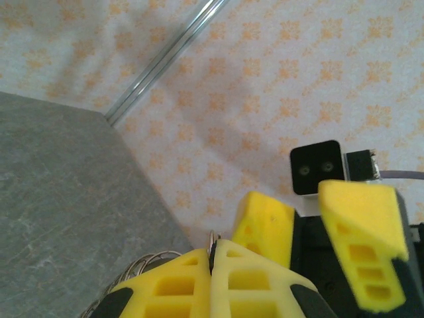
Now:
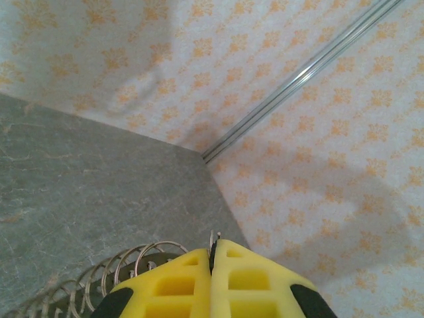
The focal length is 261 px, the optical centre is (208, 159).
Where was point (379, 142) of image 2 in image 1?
[291, 80]
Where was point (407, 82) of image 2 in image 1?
[313, 10]
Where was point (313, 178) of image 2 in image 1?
[228, 127]
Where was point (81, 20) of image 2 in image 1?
out of view
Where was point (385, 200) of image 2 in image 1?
[299, 140]
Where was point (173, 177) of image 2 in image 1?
[58, 144]
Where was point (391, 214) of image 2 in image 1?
hidden
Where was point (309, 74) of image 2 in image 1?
[215, 7]
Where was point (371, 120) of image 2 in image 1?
[282, 56]
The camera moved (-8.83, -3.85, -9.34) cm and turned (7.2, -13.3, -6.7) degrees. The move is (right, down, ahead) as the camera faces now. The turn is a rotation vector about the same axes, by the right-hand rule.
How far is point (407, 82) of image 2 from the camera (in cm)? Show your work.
Same point in image 1: (313, 10)
Lens distortion: small
Without the rotation = (313, 10) rotated by (-7.2, 13.3, 6.7) degrees = (399, 51)
Shift in y = 51 - 82 = -31 px
Pixels from centre = 51 - 159 = -108 px
Depth = (focal length × move down - pixels from centre × move ahead) / shift = (261 × (-3.85) - (-108) × (-9.34)) / (-31) = (-1004.85 - 1008.72) / (-31) = -2013.57 / (-31) = 65.0 cm
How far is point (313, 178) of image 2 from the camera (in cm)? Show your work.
Same point in image 1: (228, 127)
Lens distortion: small
Without the rotation = (228, 127) rotated by (-7.2, 13.3, 6.7) degrees = (293, 166)
Shift in x = 293 - 313 = -20 px
Pixels from centre = 293 - 208 = 85 px
Depth = (focal length × move right - pixels from centre × move ahead) / shift = (261 × (-8.83) - 85 × (-9.34)) / (-20) = (-2304.63 - (-793.9)) / (-20) = -1510.73 / (-20) = 75.5 cm
